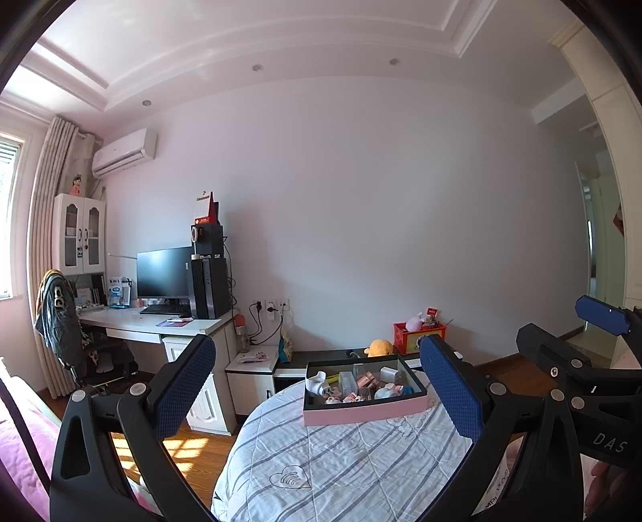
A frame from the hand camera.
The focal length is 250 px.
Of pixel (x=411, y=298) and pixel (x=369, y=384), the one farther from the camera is pixel (x=411, y=298).
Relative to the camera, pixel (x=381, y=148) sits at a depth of 1.66 m.
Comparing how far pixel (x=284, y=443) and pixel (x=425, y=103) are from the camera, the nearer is pixel (x=284, y=443).
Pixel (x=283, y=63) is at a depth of 1.43 m.
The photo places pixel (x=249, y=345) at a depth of 1.63 m.
